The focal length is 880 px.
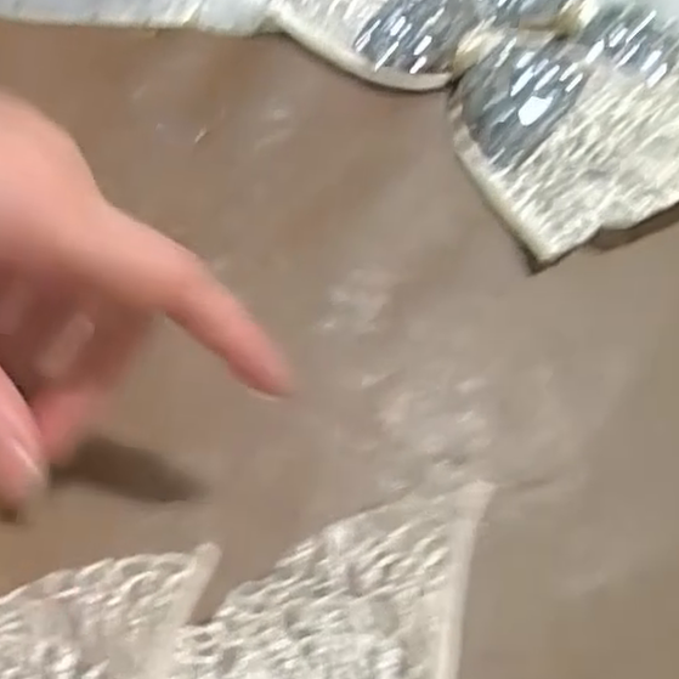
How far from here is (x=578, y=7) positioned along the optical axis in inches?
14.74

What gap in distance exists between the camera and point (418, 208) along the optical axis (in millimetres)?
347

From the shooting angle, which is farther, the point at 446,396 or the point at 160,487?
the point at 446,396

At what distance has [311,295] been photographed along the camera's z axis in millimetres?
328

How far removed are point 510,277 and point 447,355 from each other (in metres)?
0.04

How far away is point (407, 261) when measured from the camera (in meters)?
0.34

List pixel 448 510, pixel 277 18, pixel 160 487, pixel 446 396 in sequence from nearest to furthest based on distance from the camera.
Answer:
pixel 448 510
pixel 160 487
pixel 446 396
pixel 277 18

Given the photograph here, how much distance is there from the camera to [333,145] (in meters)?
0.35

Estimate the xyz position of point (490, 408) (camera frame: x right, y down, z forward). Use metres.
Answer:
(0.054, 0.025, 0.328)

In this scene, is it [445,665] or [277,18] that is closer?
[445,665]

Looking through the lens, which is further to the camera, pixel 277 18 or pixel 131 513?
pixel 277 18

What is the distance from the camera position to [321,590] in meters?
0.27

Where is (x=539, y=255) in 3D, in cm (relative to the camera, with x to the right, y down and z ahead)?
(7.6, -3.2, 34.0)

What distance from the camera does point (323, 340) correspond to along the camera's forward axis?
32.4cm

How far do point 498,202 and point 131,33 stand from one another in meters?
0.17

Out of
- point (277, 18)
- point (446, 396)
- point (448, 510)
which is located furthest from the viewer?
point (277, 18)

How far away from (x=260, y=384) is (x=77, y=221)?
0.07m

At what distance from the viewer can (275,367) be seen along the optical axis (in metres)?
0.24

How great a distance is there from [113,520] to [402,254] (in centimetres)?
14.4

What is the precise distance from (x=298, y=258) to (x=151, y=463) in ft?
0.31

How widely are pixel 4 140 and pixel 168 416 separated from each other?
12.5 centimetres

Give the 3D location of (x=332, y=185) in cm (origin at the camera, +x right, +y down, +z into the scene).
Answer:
(-0.3, -6.1, 34.2)

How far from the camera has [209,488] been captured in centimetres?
29.9
